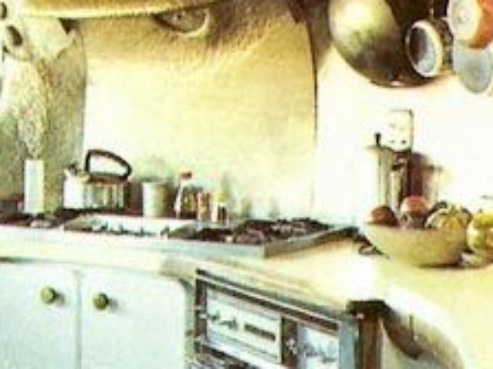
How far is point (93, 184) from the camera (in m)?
4.04
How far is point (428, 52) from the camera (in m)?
3.37
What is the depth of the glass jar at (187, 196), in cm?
395.3
